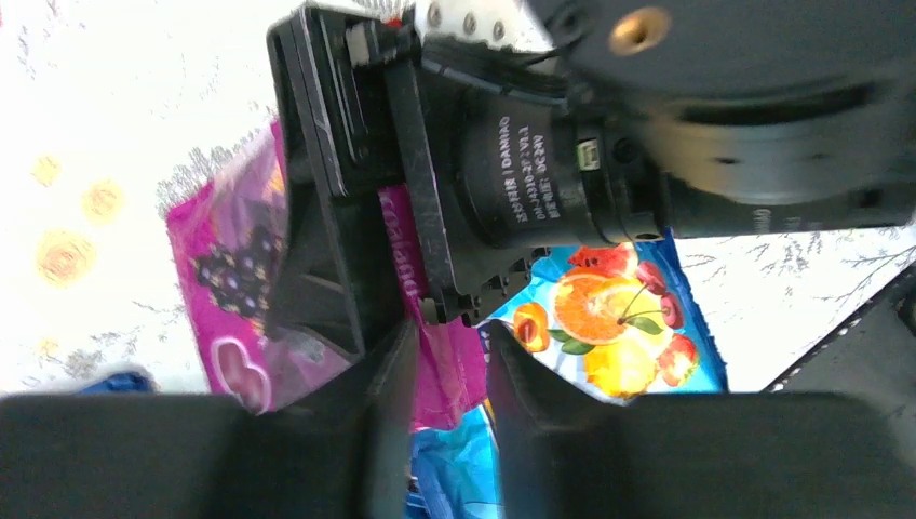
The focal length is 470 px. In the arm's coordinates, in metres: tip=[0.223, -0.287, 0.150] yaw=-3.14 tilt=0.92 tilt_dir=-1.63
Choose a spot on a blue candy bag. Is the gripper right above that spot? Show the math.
Blue candy bag: at (602, 316)
Where the gripper would land: (439, 305)
Error right in the picture: about 0.089 m
Error up in the picture: about -0.005 m
Picture right, in the arm's axes = (cos(yaw), sin(yaw)) = (cos(-3.14), sin(-3.14)) = (-1.000, -0.002)
Picture up, in the arm's axes = (-sin(yaw), cos(yaw)) = (0.002, -1.000)
Move = error right * picture right + error up * picture up = 0.089 * (-1.000, -0.002) + (-0.005) * (0.002, -1.000) = (-0.089, 0.005) m
Goal = tip + move = (0.223, -0.287) + (-0.089, 0.005) = (0.134, -0.282) m
Distance to move = sqrt((-0.089)^2 + 0.005^2) = 0.089 m
Lined up (within 0.02 m)? 0.089 >= 0.02, so no
